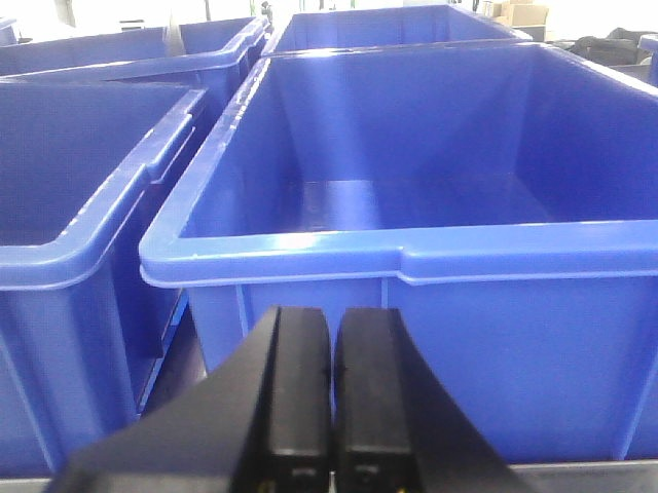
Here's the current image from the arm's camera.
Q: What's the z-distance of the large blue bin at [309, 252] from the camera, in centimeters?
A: 22 centimeters
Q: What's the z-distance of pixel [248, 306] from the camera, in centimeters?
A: 24 centimeters
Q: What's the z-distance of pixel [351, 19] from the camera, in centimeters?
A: 103 centimeters
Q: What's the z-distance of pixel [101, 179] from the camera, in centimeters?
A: 56 centimeters
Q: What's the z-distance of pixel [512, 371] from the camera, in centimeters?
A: 25 centimeters
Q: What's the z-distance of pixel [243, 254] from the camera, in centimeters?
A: 22 centimeters
